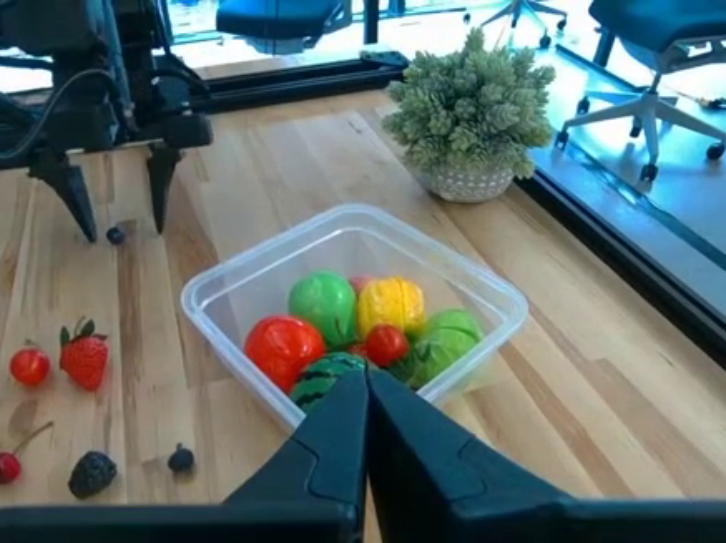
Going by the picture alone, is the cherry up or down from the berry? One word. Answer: Down.
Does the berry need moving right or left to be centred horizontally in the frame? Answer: Right.
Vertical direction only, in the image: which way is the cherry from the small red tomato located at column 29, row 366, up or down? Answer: Down.
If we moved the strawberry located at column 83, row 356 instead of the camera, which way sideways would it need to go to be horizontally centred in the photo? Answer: Right.
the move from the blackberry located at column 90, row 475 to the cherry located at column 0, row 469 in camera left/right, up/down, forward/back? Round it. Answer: Left: 0.05 meters, up: 0.00 meters, forward: 0.00 meters.
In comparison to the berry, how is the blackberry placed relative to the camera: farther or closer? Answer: Closer.
